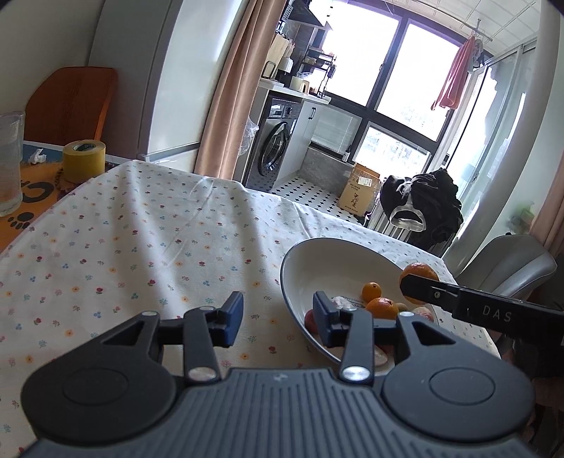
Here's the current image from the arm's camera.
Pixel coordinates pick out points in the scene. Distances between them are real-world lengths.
How far would I have to move to get from point column 350, row 156 to point column 302, row 199 in a straight line? -> 31.8 inches
How far would I have to move to get from point column 173, row 128 to point column 126, row 209 in a straight line? -> 28.7 inches
How far would I have to move to get from point column 90, row 99 to point column 181, row 68 in a straight line? -> 14.2 inches
Which sits closer to the camera, point column 173, row 128 or point column 302, row 199, in this frame? -> Point column 173, row 128
Is it the case that point column 126, row 209 lies farther from the camera than point column 90, row 99? -> No
How far does the camera sit from point column 181, row 68? -> 29.3 inches
Camera-to-point column 350, row 156 range? -> 105.1 inches
